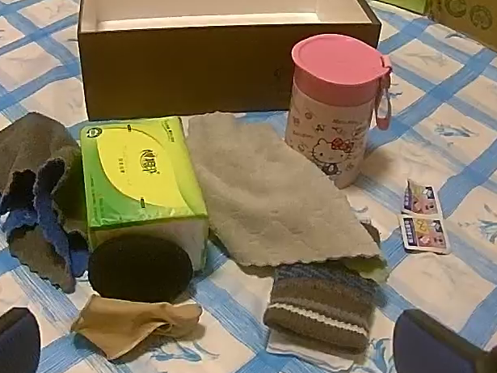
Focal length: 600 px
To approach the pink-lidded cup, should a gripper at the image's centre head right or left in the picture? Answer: right
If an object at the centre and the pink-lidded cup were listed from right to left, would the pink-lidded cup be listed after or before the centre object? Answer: before
